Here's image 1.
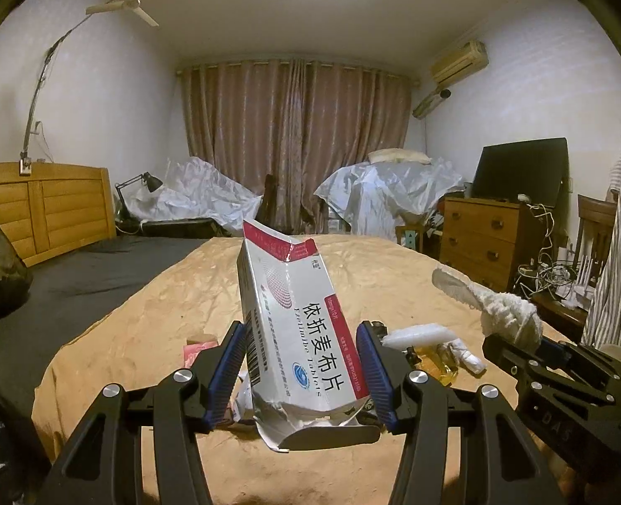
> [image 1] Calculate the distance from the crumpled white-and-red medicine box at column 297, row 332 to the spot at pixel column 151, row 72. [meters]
~2.95 m
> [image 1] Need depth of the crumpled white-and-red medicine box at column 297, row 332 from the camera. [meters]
~0.11 m
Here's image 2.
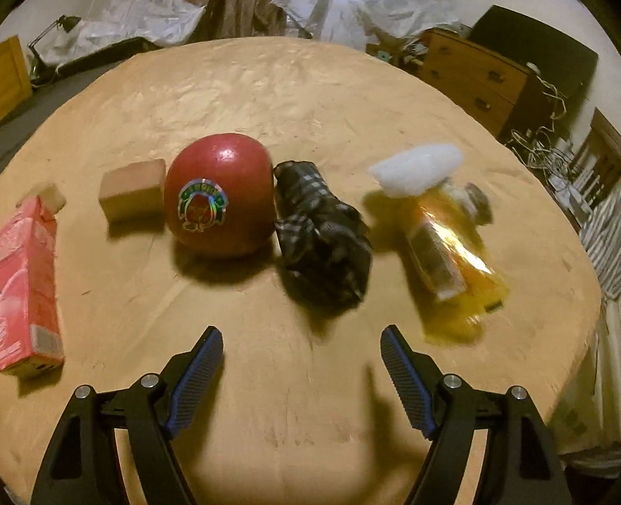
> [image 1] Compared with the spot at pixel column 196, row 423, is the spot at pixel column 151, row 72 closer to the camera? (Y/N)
N
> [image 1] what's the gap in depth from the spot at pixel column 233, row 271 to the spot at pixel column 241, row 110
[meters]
~1.58 m
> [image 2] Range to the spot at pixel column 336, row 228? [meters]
~0.13 m
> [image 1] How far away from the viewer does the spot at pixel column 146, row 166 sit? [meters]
~2.03 m
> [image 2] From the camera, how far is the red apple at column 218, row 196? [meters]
~0.13 m
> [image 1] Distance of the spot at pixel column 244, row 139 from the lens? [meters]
~2.54 m
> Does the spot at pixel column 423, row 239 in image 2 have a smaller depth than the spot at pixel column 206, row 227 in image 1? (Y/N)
Y
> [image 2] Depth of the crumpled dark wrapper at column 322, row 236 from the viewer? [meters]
~0.13 m
